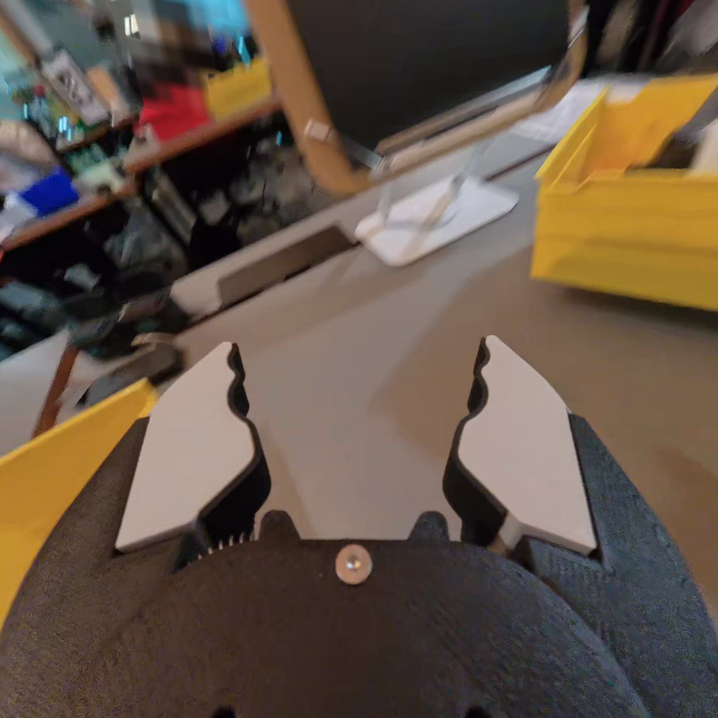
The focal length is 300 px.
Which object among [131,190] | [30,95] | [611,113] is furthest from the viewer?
[30,95]

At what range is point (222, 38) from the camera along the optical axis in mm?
3274

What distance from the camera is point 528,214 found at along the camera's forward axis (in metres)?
0.444

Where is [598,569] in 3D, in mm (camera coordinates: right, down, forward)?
(42, 37, 53)

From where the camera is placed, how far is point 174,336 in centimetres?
48.9

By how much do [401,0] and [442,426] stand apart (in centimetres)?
41.2

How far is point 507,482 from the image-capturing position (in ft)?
0.219

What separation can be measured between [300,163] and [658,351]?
3.553 meters

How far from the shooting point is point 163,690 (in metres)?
0.038

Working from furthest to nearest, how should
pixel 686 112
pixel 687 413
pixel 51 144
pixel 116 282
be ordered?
pixel 51 144
pixel 116 282
pixel 686 112
pixel 687 413

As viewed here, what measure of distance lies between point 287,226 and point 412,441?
91.95 inches

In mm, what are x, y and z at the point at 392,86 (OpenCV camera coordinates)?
(34, -282, 312)

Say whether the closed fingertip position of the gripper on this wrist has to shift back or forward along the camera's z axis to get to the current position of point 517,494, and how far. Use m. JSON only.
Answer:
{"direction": "back", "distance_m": 0.080}

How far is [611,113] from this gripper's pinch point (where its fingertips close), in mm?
412

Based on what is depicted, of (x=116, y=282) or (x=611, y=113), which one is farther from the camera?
(x=116, y=282)

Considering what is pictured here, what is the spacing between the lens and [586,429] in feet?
0.262

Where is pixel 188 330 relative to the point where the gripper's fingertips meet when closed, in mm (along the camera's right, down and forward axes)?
(-279, -37, 350)

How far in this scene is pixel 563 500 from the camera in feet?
0.207

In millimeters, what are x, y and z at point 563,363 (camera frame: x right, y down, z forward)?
(198, 4, 291)

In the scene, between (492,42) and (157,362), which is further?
(157,362)

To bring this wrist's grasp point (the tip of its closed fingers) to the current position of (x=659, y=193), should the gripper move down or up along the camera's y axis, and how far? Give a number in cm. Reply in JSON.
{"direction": "up", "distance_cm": 10.4}

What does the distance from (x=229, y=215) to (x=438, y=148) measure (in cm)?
233.6

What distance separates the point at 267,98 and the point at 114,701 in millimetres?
1768

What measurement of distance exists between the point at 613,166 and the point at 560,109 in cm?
43.1

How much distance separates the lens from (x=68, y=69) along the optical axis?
161.8 centimetres

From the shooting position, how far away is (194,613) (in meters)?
0.045

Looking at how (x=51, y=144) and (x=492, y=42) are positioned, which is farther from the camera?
(x=51, y=144)
